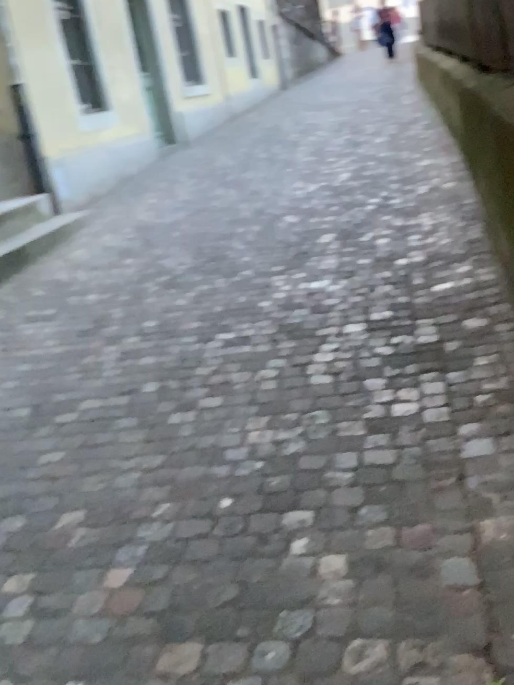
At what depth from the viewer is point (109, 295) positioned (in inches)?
189

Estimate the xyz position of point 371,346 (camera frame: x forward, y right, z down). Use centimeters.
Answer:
(345, 48, 2)

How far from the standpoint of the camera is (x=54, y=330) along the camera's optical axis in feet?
14.4

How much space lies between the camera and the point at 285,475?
265 cm

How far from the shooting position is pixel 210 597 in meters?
2.15

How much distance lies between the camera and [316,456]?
2728 millimetres

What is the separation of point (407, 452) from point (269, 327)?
137 cm

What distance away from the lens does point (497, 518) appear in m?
2.21

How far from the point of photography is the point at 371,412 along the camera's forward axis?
9.61ft

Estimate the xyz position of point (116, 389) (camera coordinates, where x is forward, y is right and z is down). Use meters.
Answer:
(3.51, -0.58, 0.19)

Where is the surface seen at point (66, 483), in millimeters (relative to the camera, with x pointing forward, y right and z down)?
(2834, -633, 467)

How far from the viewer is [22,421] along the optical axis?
338cm

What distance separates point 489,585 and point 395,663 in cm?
32

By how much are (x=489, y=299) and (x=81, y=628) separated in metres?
2.28

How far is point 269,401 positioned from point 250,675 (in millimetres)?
1381

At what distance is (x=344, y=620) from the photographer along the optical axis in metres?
1.98
